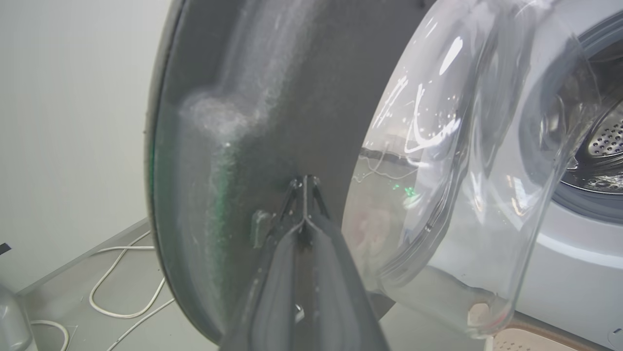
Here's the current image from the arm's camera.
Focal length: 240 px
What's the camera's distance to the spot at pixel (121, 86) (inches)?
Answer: 26.4 inches
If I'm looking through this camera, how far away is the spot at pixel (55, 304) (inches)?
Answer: 25.2 inches
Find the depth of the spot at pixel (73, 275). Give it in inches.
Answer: 28.6 inches
